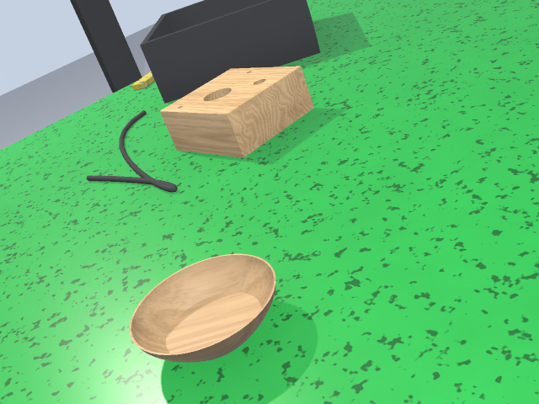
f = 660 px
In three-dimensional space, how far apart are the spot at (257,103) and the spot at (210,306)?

Approximately 23.9 cm

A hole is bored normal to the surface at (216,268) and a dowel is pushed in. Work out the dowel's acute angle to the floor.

Approximately 32 deg

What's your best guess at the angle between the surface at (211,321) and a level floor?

Approximately 0 deg

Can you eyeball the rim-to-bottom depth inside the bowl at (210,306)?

Approximately 1.7 cm

